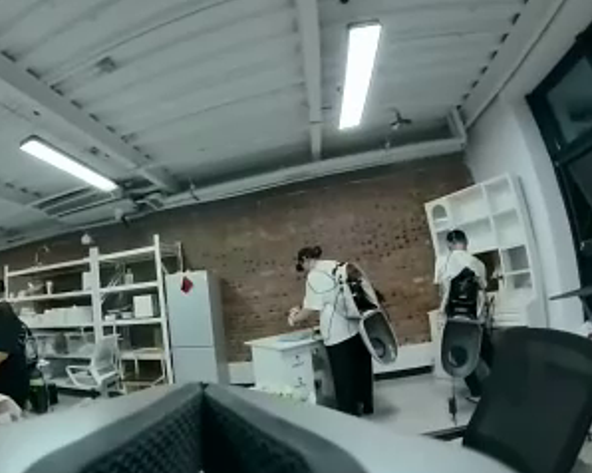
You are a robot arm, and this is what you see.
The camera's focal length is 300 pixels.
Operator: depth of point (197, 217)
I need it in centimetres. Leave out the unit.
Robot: 393.2
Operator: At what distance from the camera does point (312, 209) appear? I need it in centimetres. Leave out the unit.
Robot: 387.4
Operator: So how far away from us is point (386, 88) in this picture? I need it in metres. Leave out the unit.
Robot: 2.880
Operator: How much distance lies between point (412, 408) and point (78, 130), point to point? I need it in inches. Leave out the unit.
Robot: 151.0
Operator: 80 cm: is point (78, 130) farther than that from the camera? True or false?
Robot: true
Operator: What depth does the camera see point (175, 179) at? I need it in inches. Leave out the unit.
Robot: 152.3
